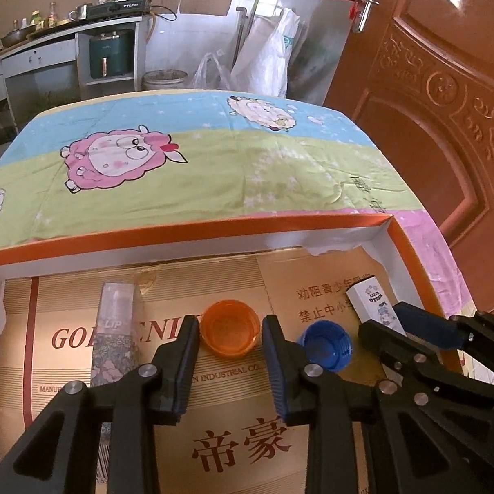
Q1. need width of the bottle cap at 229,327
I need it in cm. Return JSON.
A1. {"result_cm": 3.0}

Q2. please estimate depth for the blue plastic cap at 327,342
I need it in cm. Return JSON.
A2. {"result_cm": 12.8}

